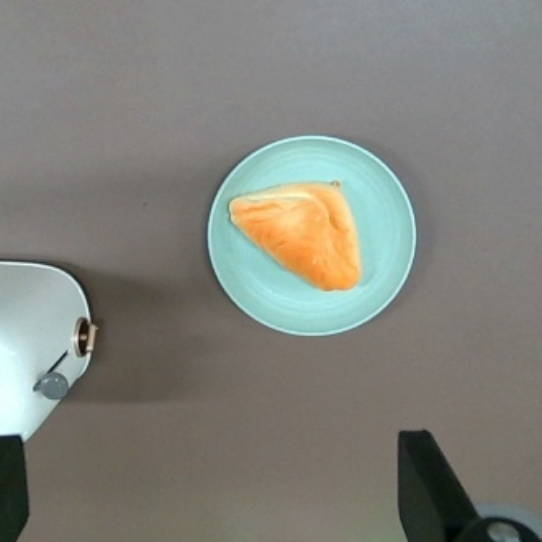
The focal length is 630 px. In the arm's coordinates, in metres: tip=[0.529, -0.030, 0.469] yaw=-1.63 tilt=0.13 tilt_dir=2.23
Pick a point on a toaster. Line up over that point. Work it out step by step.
Toaster: at (12, 320)
Going straight down, the gripper lands at: (297, 163)
Gap right in the image ≈ -0.237 m
Gap up in the image ≈ -0.114 m
Image right, in the arm's axes = (cos(yaw), sin(yaw)) = (cos(-1.63), sin(-1.63)) = (-0.059, -0.998)
Image up, in the arm's axes = (-sin(yaw), cos(yaw)) = (0.998, -0.059)
Move = gap right × image right + gap up × image up = -0.237 × (-0.059, -0.998) + (-0.114) × (0.998, -0.059) = (-0.100, 0.243) m
Target = tip + move = (0.529, -0.030) + (-0.100, 0.243) = (0.429, 0.213) m
Distance to move = √((-0.100)² + 0.243²) = 0.263 m
Already lined up (within 0.02 m)? 0.263 ≥ 0.02, so no
